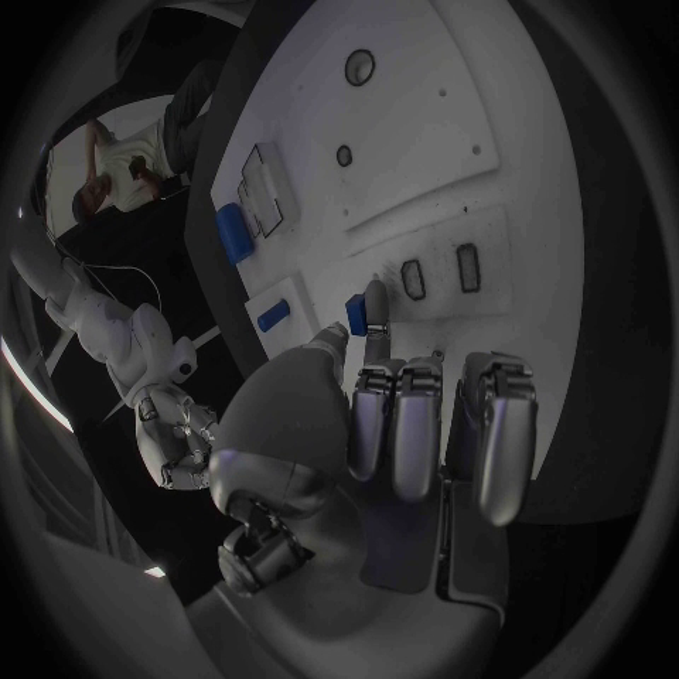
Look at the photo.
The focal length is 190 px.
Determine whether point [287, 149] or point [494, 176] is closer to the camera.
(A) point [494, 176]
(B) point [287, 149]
A
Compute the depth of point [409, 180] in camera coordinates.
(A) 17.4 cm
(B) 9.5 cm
B
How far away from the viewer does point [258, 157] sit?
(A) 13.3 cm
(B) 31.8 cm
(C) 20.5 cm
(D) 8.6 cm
A
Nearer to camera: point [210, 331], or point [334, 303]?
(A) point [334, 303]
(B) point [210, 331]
A
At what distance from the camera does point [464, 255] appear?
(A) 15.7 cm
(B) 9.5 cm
B
